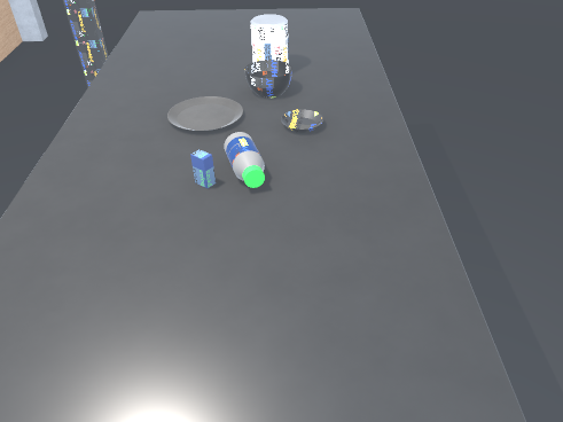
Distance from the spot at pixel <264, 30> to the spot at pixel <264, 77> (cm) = 8.8
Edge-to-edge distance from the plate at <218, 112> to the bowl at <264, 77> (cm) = 4.6
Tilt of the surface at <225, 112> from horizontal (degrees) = 1
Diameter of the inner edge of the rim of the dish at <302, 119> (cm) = 7.3
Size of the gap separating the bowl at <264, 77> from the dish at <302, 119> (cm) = 7.5
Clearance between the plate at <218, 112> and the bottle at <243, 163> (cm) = 8.9
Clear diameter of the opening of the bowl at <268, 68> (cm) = 8.6
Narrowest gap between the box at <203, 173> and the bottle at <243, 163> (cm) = 2.7
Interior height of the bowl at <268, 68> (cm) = 4.2
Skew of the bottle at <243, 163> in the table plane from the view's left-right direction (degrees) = 73
